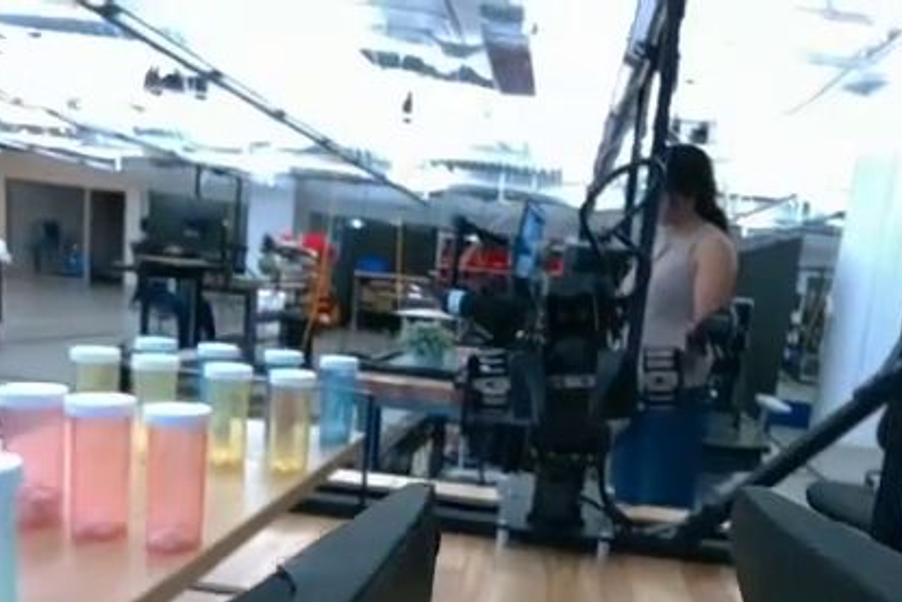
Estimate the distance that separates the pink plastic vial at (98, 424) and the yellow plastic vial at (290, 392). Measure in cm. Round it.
It comes to 13 cm.

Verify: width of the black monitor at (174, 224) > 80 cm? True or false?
False

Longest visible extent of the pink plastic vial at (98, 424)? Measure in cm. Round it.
It's about 6 cm long.

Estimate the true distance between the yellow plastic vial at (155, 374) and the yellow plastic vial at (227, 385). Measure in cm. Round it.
About 4 cm apart.

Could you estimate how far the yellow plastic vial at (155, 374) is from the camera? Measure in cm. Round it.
42 cm.

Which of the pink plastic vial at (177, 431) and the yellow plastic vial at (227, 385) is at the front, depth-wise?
The pink plastic vial is the nearer one.

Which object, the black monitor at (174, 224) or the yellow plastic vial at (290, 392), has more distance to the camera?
Probably the black monitor.

